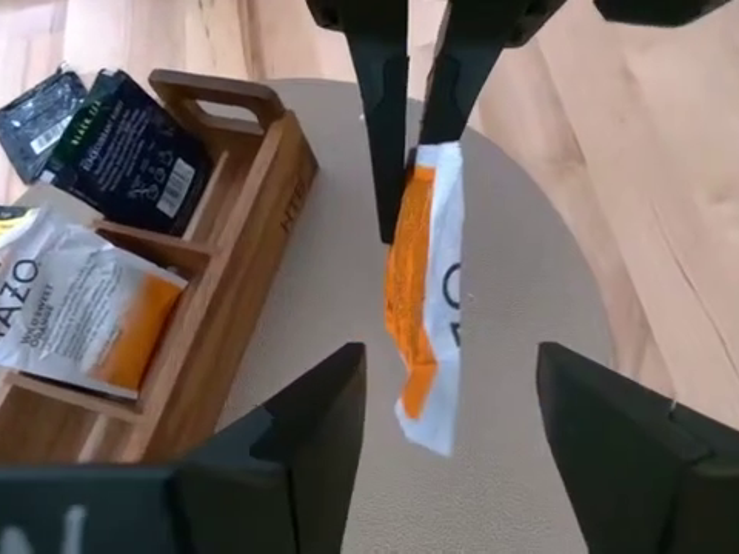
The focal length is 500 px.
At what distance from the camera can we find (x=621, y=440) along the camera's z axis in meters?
0.07

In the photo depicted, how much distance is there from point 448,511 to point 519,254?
0.425ft

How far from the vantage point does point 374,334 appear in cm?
25.4

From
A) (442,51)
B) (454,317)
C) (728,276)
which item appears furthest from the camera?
(728,276)

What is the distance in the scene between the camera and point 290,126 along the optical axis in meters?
0.26

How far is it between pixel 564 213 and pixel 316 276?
0.451ft

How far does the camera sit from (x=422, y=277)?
0.11 meters

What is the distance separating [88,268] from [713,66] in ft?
1.16

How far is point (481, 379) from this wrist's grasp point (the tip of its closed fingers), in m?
0.14

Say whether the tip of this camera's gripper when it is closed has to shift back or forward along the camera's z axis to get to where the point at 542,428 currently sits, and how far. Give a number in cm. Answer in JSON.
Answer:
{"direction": "forward", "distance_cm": 11.4}

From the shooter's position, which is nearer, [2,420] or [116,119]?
[2,420]

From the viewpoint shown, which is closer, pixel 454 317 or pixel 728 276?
pixel 454 317

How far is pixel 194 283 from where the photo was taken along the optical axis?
0.878 ft

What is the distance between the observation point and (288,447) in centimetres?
6.3

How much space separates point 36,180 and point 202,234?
0.13 m

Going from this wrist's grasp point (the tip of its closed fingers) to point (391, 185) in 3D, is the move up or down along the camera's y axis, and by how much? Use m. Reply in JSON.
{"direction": "up", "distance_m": 0.047}

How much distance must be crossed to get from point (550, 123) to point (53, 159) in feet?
0.82

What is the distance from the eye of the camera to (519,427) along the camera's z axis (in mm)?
224

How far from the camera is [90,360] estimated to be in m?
0.23

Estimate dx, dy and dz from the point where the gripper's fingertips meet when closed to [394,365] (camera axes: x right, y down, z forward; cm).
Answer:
(-0.6, 2.4, 13.8)

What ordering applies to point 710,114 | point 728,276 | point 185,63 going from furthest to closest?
point 185,63 > point 710,114 > point 728,276

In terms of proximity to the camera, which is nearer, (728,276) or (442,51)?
(442,51)

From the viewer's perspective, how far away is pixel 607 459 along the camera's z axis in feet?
0.24

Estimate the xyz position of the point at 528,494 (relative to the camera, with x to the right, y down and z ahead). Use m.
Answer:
(0.070, 0.096, 0.213)

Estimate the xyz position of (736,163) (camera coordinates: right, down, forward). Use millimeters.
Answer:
(199, -61, 253)

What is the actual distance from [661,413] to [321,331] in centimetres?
20.2

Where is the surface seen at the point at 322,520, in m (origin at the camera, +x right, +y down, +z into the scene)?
(-0.007, 0.036, 0.073)
